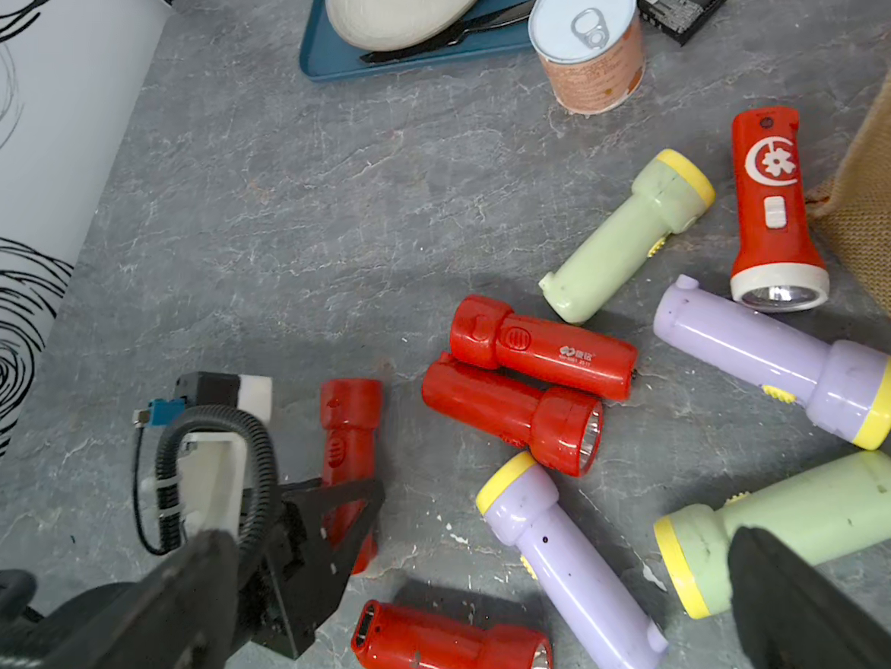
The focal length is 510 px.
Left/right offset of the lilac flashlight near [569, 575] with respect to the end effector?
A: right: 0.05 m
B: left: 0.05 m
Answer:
A
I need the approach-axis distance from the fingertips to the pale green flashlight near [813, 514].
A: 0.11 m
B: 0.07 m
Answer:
A
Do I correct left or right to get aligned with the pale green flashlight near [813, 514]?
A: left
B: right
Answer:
B
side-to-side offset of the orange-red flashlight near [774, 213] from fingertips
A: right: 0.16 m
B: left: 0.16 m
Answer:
A
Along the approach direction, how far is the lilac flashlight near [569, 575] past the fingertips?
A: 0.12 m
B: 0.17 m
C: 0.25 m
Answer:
A
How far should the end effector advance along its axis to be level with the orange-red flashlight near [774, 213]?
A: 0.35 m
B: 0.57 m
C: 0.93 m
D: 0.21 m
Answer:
D
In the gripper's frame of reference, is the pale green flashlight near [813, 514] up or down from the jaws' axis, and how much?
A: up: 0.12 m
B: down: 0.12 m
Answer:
B
